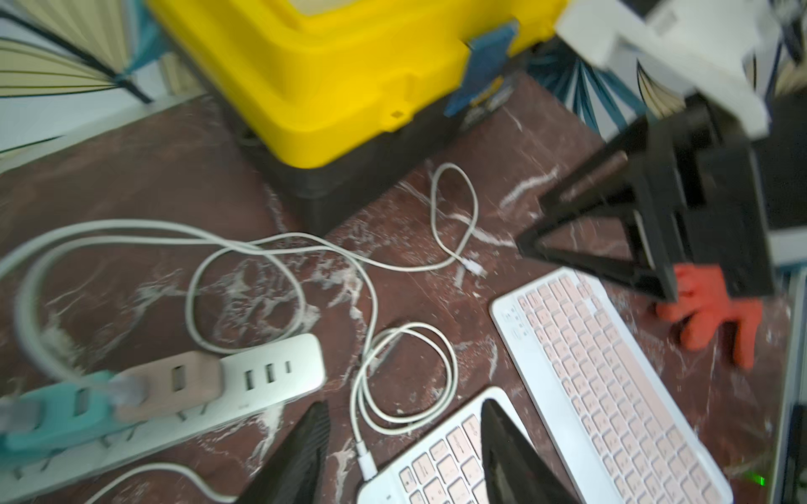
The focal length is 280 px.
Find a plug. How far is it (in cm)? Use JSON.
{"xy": [183, 379], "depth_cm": 16.2}
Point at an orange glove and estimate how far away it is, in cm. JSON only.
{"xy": [704, 301], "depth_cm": 34.6}
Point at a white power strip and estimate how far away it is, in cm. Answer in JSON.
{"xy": [273, 373], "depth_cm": 21.2}
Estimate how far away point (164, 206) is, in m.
0.27
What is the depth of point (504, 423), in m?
0.08
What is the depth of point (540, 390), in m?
0.27
